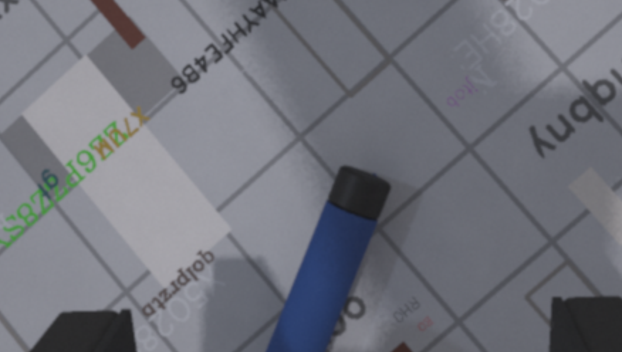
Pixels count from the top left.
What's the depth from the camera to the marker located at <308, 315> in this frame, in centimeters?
20.7 cm

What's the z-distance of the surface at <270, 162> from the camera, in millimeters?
224 mm

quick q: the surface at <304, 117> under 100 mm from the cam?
Nope

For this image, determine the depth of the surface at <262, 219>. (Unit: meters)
0.226 m

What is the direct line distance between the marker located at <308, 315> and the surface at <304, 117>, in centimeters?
6.0 cm

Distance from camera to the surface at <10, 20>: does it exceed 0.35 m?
Nope

